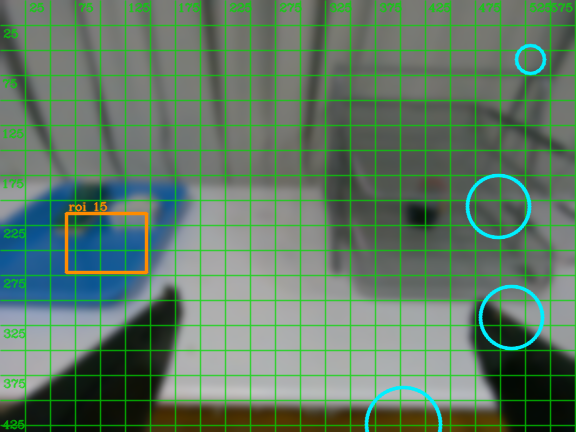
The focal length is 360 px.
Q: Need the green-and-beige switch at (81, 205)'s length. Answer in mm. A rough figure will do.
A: 120 mm
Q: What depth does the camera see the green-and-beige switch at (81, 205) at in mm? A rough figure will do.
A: 614 mm
